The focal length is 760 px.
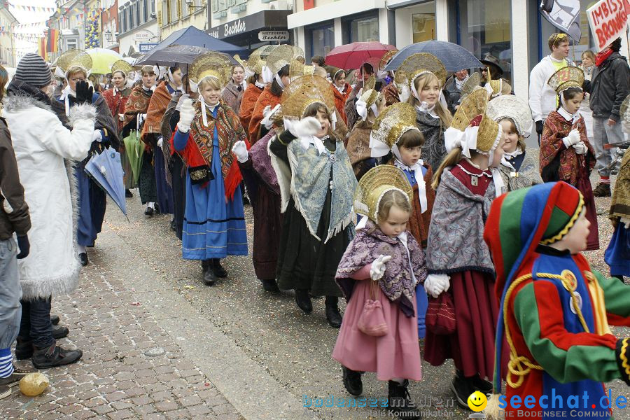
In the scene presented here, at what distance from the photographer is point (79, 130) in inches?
198

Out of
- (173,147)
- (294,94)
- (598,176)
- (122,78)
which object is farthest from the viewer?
(122,78)

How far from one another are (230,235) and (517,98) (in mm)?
3155

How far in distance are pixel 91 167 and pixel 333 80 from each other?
580cm

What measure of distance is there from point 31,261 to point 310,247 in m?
1.92

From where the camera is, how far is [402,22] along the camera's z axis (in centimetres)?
1967

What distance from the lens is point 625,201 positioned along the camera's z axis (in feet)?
18.5

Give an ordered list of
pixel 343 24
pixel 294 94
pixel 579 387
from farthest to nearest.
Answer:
pixel 343 24
pixel 294 94
pixel 579 387

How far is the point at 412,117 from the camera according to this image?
206 inches

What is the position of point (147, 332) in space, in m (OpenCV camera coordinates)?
(-1.24, 0.91, 5.65)

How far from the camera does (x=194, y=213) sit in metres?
7.07

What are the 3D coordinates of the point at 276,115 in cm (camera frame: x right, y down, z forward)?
(-33, -80, 652)

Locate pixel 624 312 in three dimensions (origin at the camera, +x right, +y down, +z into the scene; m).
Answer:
(1.16, 0.39, 2.87)

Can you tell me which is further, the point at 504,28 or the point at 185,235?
the point at 504,28

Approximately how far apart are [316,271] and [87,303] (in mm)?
2193

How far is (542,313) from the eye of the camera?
264cm

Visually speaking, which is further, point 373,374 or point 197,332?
point 197,332

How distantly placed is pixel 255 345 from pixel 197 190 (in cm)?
210

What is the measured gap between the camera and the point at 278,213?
21.6 feet

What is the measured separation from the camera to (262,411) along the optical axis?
4262mm

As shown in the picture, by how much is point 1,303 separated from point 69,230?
2.55 feet

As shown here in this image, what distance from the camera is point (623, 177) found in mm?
5645
